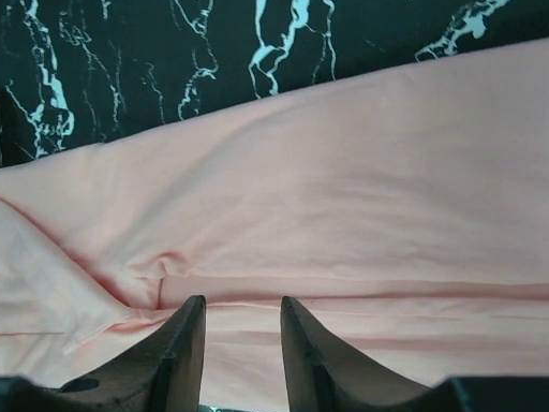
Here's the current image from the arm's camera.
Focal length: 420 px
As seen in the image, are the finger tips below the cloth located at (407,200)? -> Yes.
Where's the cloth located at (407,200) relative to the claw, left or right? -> For the cloth located at (407,200), it's right.
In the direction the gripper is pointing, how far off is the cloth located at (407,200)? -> Roughly 9.9 centimetres ahead of the tips.
